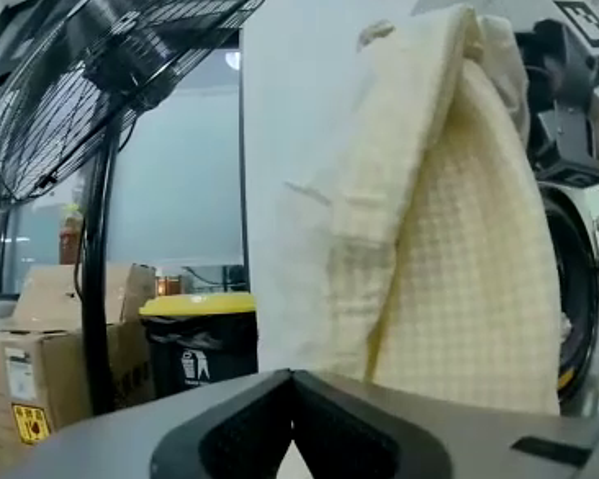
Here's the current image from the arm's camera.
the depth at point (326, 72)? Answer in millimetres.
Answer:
1335 mm.
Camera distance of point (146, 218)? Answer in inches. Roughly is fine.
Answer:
52 in.
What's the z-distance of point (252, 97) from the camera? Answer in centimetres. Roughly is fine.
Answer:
122 cm.
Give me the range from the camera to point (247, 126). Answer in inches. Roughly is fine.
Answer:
46 in.
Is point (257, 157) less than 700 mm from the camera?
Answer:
No.
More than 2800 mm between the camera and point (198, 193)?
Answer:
No.
